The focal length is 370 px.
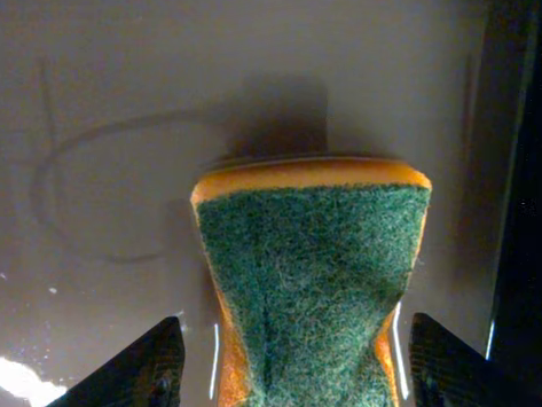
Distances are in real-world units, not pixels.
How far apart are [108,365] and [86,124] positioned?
0.064 m

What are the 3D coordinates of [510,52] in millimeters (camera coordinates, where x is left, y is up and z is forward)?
(-65, 41, 96)

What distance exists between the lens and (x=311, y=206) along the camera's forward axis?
0.082 metres

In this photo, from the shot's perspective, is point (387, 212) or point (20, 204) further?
point (20, 204)

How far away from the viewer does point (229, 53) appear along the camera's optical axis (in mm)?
99

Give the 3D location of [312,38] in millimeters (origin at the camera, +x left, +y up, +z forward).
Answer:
(-11, 44, 97)

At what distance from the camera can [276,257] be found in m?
0.086

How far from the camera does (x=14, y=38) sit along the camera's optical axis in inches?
3.91

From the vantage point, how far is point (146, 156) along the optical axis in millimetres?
105

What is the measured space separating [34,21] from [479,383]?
0.418 ft

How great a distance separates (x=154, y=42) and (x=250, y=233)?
0.057 metres

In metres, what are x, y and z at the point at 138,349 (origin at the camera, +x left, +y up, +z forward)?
(0.026, -0.029, 0.076)

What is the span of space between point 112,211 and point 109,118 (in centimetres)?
2.6

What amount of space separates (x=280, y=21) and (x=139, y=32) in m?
0.036

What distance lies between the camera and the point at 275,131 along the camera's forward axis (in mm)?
103

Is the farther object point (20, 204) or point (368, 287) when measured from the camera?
point (20, 204)

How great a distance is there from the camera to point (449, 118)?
3.98 inches

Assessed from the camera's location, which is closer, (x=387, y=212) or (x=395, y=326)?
(x=387, y=212)

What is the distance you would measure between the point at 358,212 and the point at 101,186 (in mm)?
71

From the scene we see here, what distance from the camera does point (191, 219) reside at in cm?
10.9

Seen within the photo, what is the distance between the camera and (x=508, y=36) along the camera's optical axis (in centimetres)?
9.5
